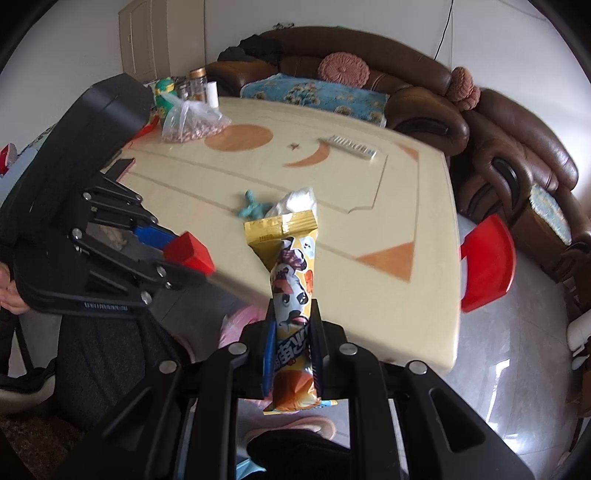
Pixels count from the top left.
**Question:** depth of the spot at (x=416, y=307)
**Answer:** 307 mm.

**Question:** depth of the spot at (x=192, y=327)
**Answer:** 715 mm.

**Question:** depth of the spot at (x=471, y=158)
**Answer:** 920 mm.

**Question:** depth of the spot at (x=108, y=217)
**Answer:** 123 mm.

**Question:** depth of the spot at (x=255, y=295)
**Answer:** 323 mm.

